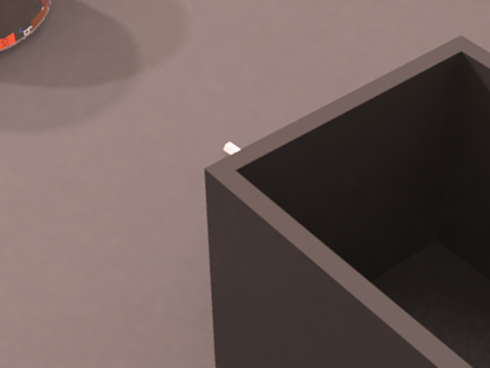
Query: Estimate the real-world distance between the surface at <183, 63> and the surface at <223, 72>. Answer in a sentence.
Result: I get 0.7 inches.
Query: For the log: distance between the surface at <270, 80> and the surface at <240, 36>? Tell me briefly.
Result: Roughly 1.3 inches in a straight line.
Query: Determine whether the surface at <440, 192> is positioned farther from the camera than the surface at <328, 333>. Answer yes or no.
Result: yes
